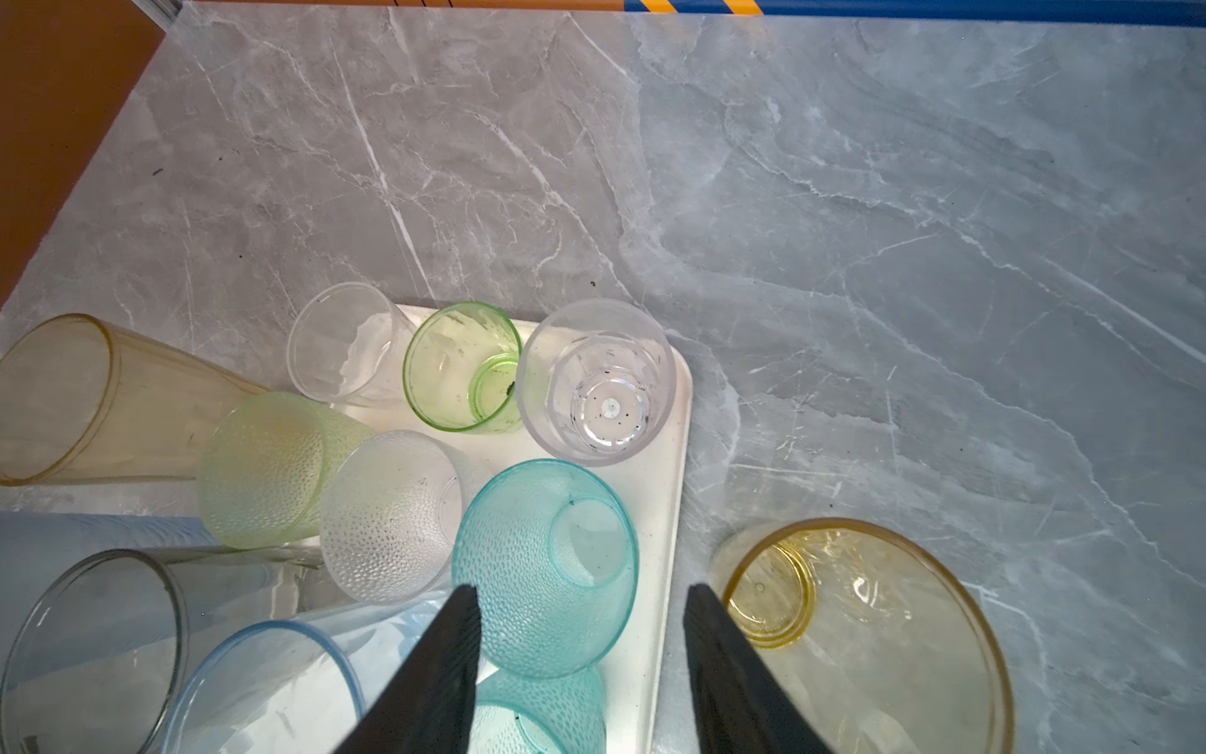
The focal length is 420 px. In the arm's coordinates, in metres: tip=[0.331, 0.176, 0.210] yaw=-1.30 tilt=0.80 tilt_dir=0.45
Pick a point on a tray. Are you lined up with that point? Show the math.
Tray: pixel (647, 477)
Going straight down, the gripper lands at: (620, 565)
Error right in the image ~ 0.007 m
Error up in the image ~ 0.041 m
Image right, in the arm's axes = (cos(yaw), sin(yaw)) = (cos(-1.30), sin(-1.30)) = (0.267, -0.964)
Image up, in the arm's axes = (-sin(yaw), cos(yaw)) = (0.964, 0.267)
Move = error right * image right + error up * image up = 0.007 * (0.267, -0.964) + 0.041 * (0.964, 0.267) = (0.041, 0.004) m
Target = tip + move = (0.331, 0.176) + (0.041, 0.004) = (0.372, 0.180) m
Distance to move = sqrt(0.041**2 + 0.004**2) = 0.041 m
Lined up (within 0.02 m)? 0.041 >= 0.02, so no
